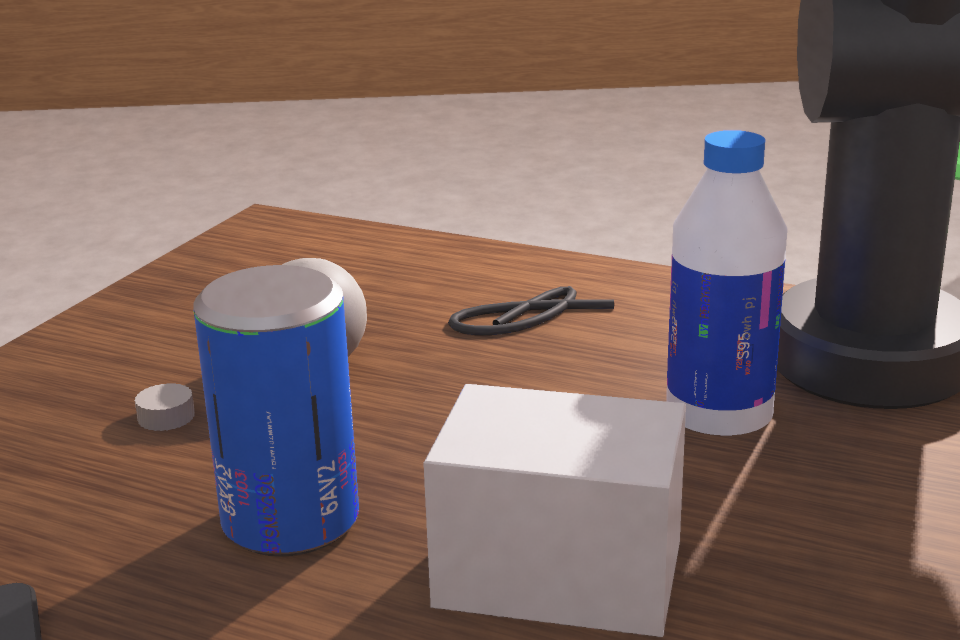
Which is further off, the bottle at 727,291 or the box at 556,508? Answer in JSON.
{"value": "bottle"}
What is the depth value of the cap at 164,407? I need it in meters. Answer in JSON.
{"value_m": 0.72}
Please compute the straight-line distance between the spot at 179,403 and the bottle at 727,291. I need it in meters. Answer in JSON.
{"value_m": 0.30}
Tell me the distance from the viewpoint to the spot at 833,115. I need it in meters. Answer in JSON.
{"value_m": 0.68}
